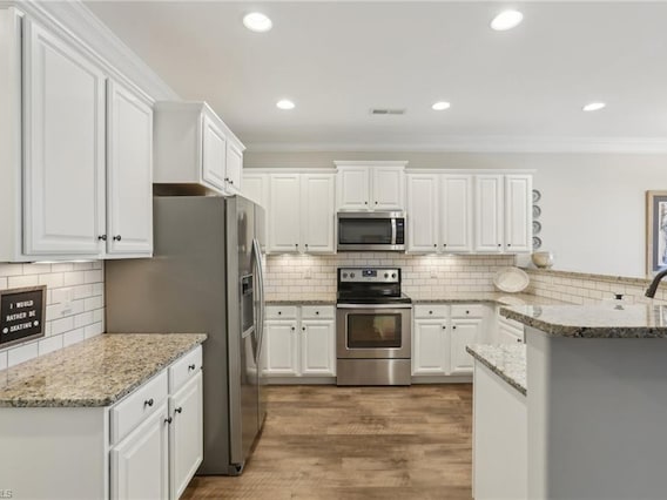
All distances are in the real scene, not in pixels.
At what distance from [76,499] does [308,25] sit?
8.19ft

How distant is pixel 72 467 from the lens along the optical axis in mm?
1278

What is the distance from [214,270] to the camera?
2.17 metres

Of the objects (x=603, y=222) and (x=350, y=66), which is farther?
(x=603, y=222)

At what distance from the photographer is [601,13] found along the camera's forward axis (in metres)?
1.91

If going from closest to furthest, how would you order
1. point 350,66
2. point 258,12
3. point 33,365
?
1. point 33,365
2. point 258,12
3. point 350,66

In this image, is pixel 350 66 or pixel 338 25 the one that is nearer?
pixel 338 25

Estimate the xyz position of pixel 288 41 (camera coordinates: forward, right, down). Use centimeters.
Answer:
(216, -28, -132)

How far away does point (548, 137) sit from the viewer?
4.16 metres

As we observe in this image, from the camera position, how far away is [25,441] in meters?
1.27

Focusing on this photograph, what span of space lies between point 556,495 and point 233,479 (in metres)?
1.96

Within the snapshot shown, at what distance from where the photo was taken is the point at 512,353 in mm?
1595

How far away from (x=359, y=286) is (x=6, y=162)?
3332 mm

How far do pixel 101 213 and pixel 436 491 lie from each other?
2.48 m

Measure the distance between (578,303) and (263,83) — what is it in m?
3.34

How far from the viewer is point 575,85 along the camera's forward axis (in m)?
2.78

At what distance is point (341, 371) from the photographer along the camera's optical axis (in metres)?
3.63

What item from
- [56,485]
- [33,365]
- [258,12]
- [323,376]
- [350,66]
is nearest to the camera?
[56,485]

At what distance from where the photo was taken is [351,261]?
4177mm

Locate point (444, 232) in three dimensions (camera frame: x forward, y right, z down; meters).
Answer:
(3.89, 1.27, -0.19)

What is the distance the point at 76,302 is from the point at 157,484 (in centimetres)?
109

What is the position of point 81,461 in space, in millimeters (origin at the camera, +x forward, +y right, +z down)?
(1276, -935, 788)

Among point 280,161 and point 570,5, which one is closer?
point 570,5
